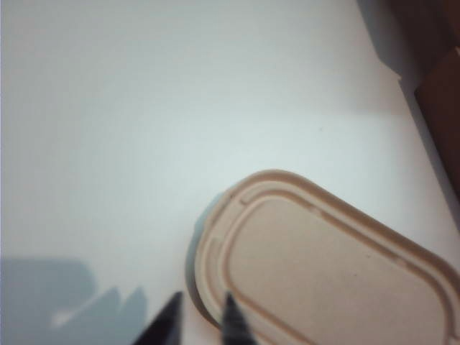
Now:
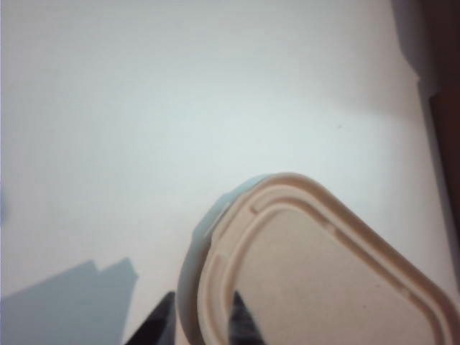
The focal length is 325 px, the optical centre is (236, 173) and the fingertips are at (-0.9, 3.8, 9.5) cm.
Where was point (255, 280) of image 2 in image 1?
[247, 256]
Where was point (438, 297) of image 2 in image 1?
[437, 265]
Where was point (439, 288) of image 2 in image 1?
[437, 257]
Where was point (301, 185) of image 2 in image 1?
[285, 179]
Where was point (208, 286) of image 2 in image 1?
[206, 262]
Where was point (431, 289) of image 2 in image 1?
[429, 258]
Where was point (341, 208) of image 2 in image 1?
[325, 195]
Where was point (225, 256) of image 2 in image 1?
[220, 239]
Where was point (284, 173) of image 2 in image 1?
[267, 170]
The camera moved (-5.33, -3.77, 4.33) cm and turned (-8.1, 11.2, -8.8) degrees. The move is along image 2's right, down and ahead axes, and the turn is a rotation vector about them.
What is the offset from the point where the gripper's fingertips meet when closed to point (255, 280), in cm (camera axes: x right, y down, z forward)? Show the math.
Same point in image 1: (247, 256)
Lens distortion: small
Without the rotation = (247, 256) rotated by (8.1, -11.2, 8.8) degrees = (174, 205)
Disparity in x = 174 - 255 = -81 px
Pixels from centre = 174 - 236 = -62 px
Depth = (focal length × move right - pixels from centre × move ahead) / disparity = (325 × (-5.33) - (-62) × 4.33) / (-81) = (-1732.25 - (-268.46)) / (-81) = -1463.79 / (-81) = 18.1 cm
Right of the camera = (x - centre x) × depth / focal length = (255 - 236) × 18.1 / 325 = 1.1 cm
Down from the camera = (y - centre y) × depth / focal length = (280 - 173) × 18.1 / 325 = 6.0 cm
From the fingertips = (right, down, depth) - fingertips = (1.1, 6.0, 18.1) - (-0.9, 3.8, 9.5) = (2.0, 2.2, 8.6) cm
Would the fingertips close on that exact spot? no
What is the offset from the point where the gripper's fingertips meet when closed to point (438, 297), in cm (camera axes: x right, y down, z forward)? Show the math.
Same point in image 1: (437, 265)
Lens distortion: small
Without the rotation = (437, 265) rotated by (8.1, -11.2, 8.8) degrees = (342, 233)
Disparity in x = 342 - 438 = -96 px
Pixels from centre = 342 - 236 = 106 px
Depth = (focal length × move right - pixels from centre × move ahead) / disparity = (325 × (-5.33) - 106 × 4.33) / (-96) = (-1732.25 - 458.98) / (-96) = -2191.23 / (-96) = 22.8 cm
Right of the camera = (x - centre x) × depth / focal length = (438 - 236) × 22.8 / 325 = 14.2 cm
Down from the camera = (y - centre y) × depth / focal length = (297 - 173) × 22.8 / 325 = 8.7 cm
From the fingertips = (right, down, depth) - fingertips = (14.2, 8.7, 22.8) - (-0.9, 3.8, 9.5) = (15.1, 4.9, 13.3) cm
Would the fingertips close on that exact spot? no
